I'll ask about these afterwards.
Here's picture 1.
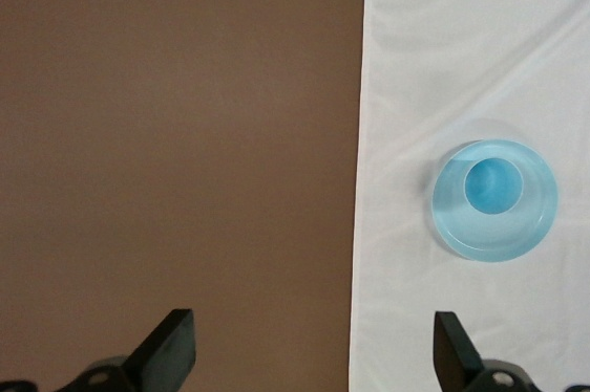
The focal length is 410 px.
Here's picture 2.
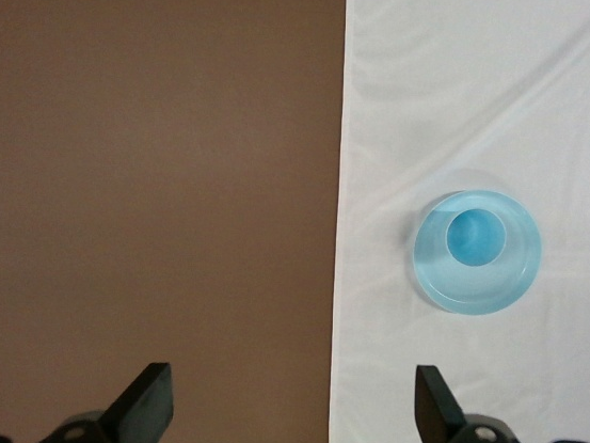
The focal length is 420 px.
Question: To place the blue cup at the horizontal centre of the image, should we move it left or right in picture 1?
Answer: left

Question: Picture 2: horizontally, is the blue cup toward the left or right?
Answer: right

